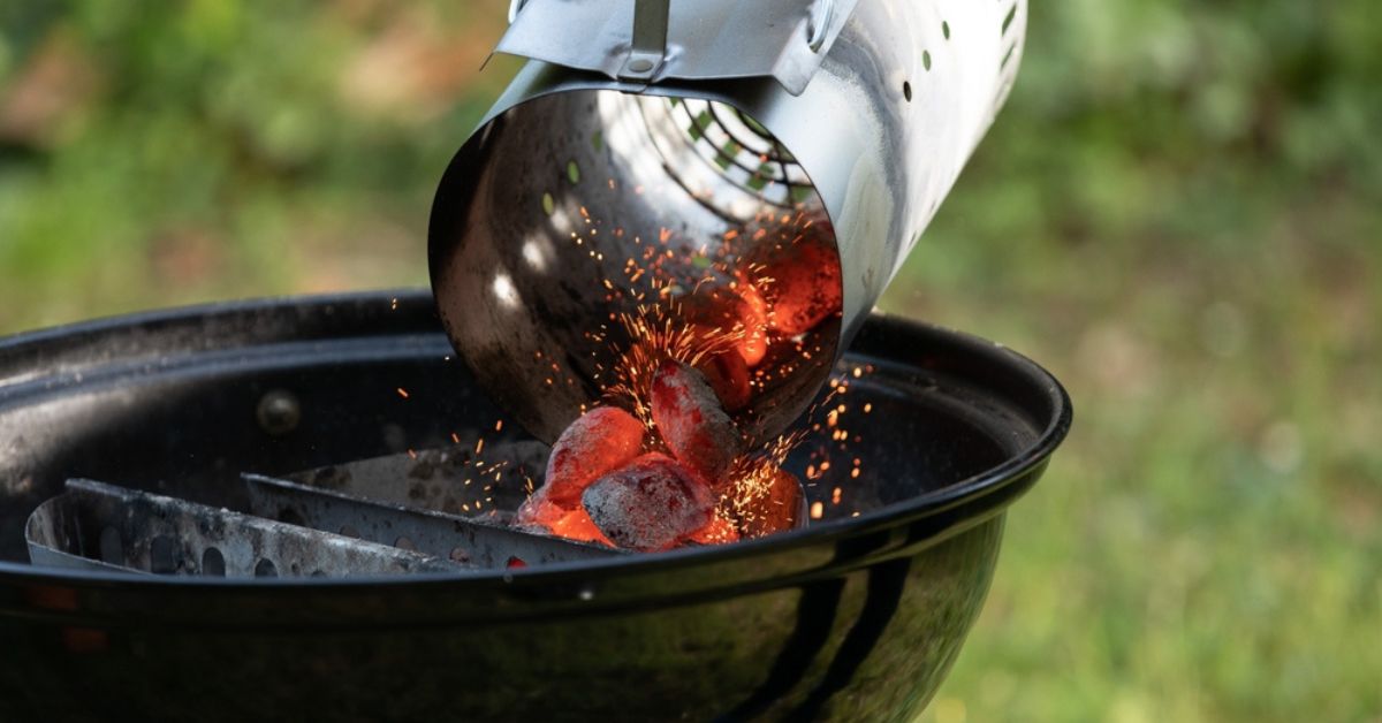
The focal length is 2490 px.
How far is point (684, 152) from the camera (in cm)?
124.3
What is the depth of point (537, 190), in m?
1.194
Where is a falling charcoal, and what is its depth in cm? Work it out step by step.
Position in the image: (650, 503)
Edges: (585, 507), (713, 502)
Apparent size = √((713 - 585)² + (507 - 502)²) = 128 px
Actual size ≈ 5.7 cm
Distance from the camera = focal length · actual size / apparent size = 2490 · 5.7 / 128 = 110.9 cm
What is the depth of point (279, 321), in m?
1.267
